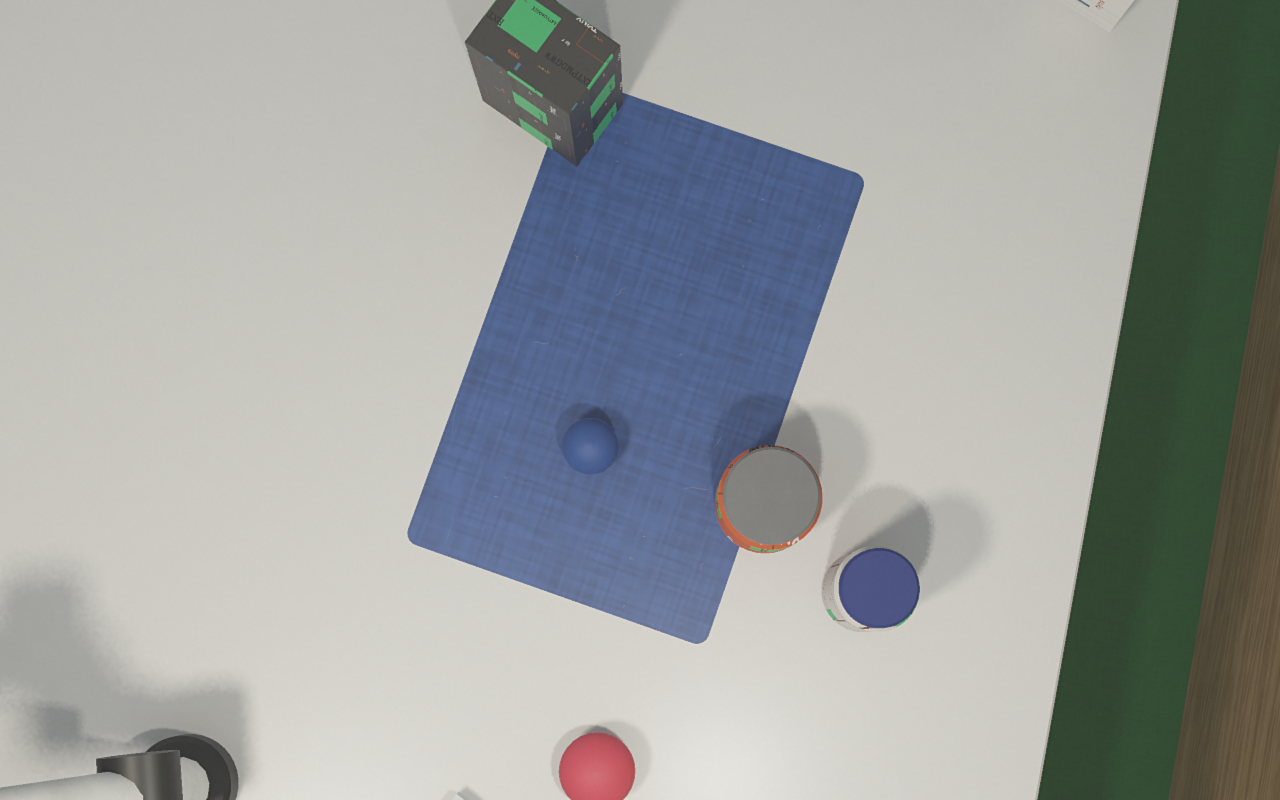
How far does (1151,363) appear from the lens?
2.196 m

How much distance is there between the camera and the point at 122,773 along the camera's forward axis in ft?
4.382

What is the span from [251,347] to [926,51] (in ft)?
1.879

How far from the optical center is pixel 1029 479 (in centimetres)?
153.2

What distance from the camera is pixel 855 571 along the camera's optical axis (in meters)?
1.397

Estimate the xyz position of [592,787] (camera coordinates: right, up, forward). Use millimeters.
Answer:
(-34, -280, 1453)

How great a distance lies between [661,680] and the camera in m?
1.516

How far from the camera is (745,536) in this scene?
143.4cm

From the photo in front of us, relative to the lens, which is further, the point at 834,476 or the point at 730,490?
the point at 834,476

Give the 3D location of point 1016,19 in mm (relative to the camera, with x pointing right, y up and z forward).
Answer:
(295, 298, 1574)

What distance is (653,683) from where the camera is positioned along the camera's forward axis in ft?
4.972

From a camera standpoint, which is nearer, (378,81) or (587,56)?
(587,56)

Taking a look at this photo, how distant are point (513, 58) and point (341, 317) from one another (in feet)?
0.873

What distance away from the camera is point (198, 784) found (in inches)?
56.73

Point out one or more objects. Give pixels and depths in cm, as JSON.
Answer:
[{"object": "box", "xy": [547, 73], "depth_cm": 140.6}, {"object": "ball", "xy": [597, 768], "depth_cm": 145.2}]

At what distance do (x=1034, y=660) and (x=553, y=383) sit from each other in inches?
16.56

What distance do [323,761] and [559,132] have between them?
0.503 meters
